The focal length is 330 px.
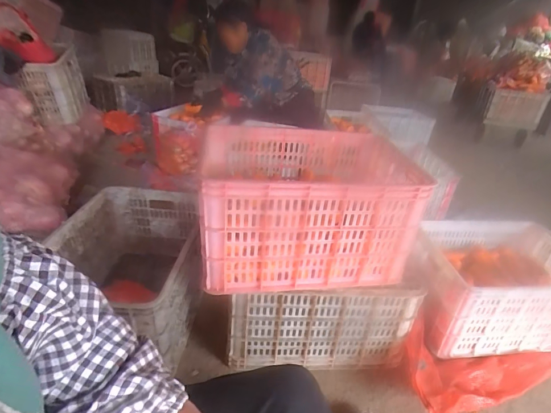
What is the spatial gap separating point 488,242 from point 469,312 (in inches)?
14.60

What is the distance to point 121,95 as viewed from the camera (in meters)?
2.22

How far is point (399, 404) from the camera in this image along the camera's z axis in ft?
2.64

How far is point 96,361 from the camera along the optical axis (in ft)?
1.03

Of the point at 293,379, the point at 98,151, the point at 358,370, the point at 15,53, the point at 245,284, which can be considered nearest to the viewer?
the point at 293,379

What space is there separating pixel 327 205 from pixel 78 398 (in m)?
0.47

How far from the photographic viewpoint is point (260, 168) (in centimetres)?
98.1

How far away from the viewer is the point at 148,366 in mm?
328

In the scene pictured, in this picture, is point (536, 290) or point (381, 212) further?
point (536, 290)

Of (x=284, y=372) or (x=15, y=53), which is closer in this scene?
(x=284, y=372)

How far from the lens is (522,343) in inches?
35.55

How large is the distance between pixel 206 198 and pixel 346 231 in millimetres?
289

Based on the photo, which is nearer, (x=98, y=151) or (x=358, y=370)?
(x=358, y=370)

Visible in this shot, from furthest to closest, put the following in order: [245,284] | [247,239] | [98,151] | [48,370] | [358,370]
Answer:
1. [98,151]
2. [358,370]
3. [245,284]
4. [247,239]
5. [48,370]

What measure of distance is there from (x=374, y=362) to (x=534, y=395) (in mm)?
430

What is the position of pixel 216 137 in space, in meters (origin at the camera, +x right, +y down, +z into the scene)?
(-0.146, -0.173, 0.857)

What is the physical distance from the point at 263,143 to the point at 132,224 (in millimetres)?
583

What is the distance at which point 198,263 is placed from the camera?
98.0 centimetres

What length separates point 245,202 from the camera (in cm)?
61.6

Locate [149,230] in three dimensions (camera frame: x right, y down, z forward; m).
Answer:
(-0.416, 0.079, 1.168)

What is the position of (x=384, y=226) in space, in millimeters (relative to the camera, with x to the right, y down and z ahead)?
(237, 42, 700)

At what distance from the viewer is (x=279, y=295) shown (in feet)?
2.55

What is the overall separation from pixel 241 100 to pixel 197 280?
111.1 cm
